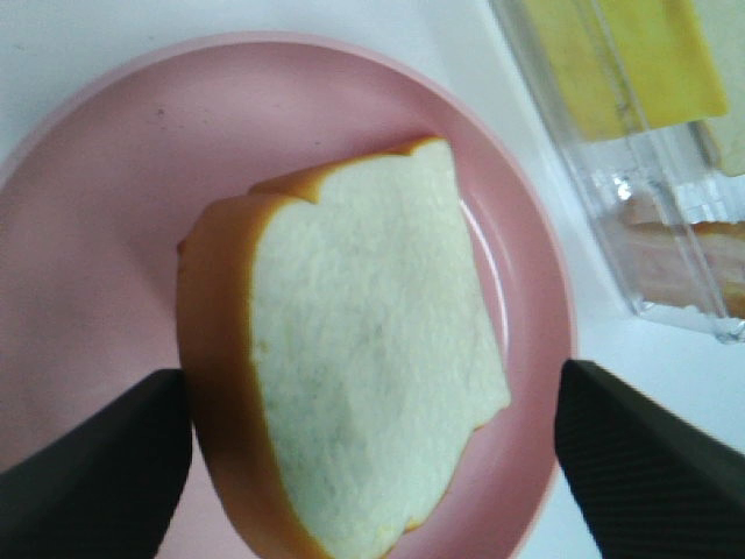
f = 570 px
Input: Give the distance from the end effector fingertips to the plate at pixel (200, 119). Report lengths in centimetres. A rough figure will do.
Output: 12 cm
